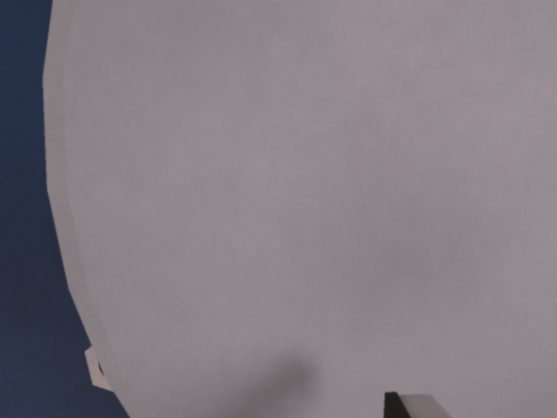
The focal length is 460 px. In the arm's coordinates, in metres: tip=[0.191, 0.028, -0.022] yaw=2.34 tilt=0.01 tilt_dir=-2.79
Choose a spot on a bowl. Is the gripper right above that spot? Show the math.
Bowl: at (310, 214)
Spot straight below the gripper: (195, 333)
Offset right in the image ≈ 0.030 m
Offset up in the image ≈ 0.034 m
Image right, in the arm's axes = (cos(yaw), sin(yaw)) = (cos(2.34), sin(2.34)) = (-0.696, 0.718)
Image up, in the arm's axes = (-sin(yaw), cos(yaw)) = (-0.718, -0.696)
Move = offset right * image right + offset up * image up = 0.030 * (-0.696, 0.718) + 0.034 * (-0.718, -0.696) = (-0.045, -0.002) m
Target = tip + move = (0.191, 0.028) + (-0.045, -0.002) = (0.146, 0.026) m
Distance to move = sqrt((-0.045)^2 + (-0.002)^2) = 0.045 m
Lined up (within 0.02 m)? 0.045 >= 0.02, so no
